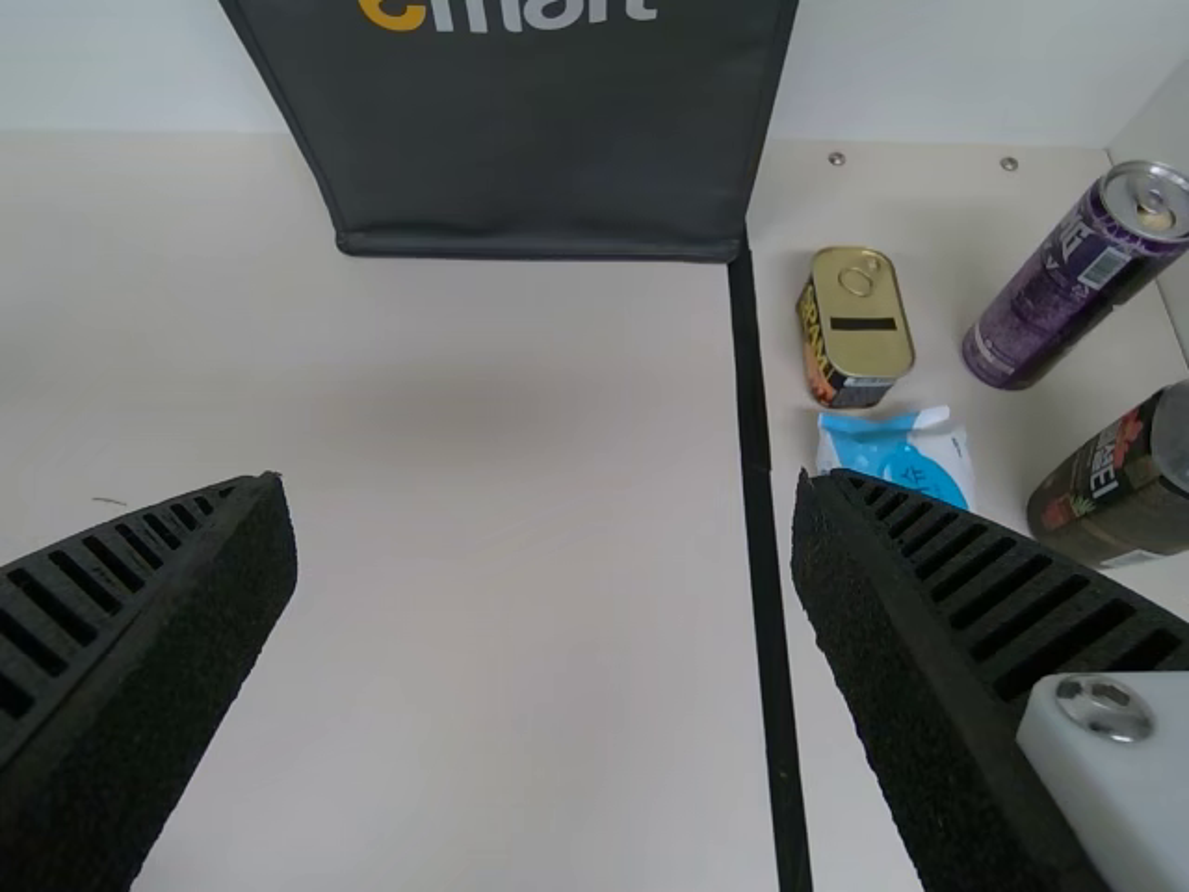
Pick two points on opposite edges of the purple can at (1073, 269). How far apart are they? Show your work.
True size ≈ 5.2 cm
Endpoints: (1047, 239), (1108, 309)
Apparent size = √((1108 - 1047)² + (309 - 239)²) = 93 px
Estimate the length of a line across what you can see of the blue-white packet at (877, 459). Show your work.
True size ≈ 8.4 cm
Endpoints: (818, 459), (968, 459)
Apparent size = 968 - 818 = 150 px
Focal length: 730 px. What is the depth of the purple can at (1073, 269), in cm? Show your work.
Distance = focal length × true size / apparent size = 730 × 5.2 / 93 = 40.8 cm
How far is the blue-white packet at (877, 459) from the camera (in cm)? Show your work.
Distance = focal length × true size / apparent size = 730 × 8.4 / 150 = 40.9 cm
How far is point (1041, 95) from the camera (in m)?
0.560
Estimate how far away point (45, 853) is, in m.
0.062
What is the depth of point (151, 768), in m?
0.075
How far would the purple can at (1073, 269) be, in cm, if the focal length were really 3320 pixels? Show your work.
Distance = focal length × true size / apparent size = 3320 × 5.2 / 93 = 185.6 cm
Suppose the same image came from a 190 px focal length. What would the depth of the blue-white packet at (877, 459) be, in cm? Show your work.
Distance = focal length × true size / apparent size = 190 × 8.4 / 150 = 10.6 cm
